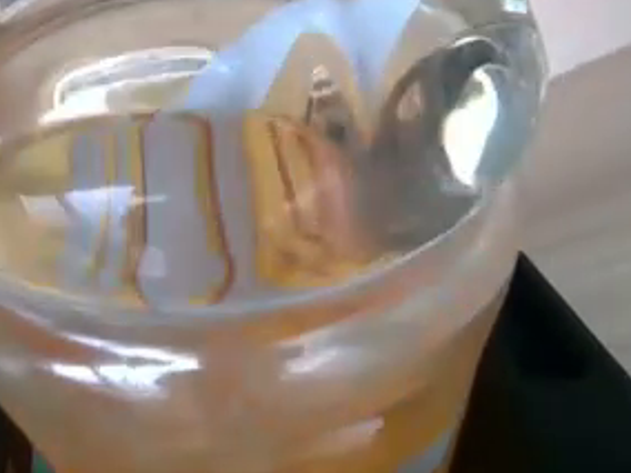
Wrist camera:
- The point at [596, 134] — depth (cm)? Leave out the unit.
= 47.4
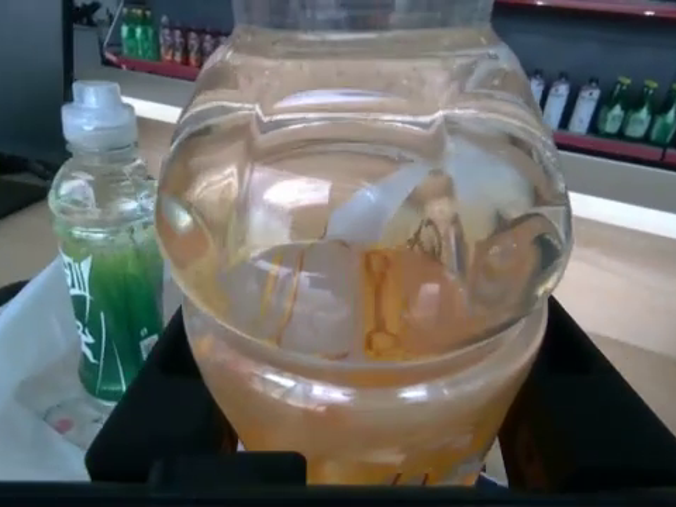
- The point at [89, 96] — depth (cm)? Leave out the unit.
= 24.0
